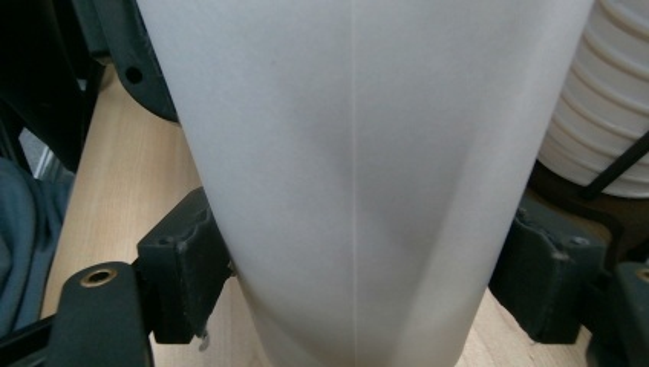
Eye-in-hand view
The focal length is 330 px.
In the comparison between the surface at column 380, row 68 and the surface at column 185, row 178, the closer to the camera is the surface at column 380, row 68.
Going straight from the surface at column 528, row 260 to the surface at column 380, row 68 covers 5.9 cm.
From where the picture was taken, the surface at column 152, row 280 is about 6.7 cm away.
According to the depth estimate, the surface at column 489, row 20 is 3.9 cm from the camera.
